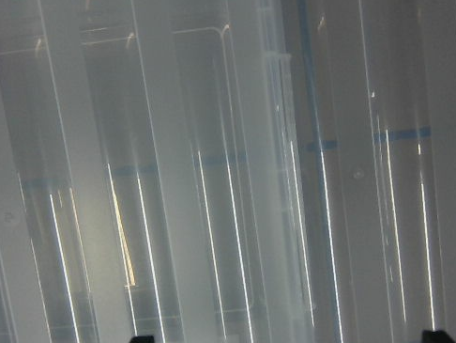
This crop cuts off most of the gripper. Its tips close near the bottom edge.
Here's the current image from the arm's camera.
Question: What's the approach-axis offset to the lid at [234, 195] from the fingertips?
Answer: About 9.9 in.

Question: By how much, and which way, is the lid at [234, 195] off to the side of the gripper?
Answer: 1.2 in left.

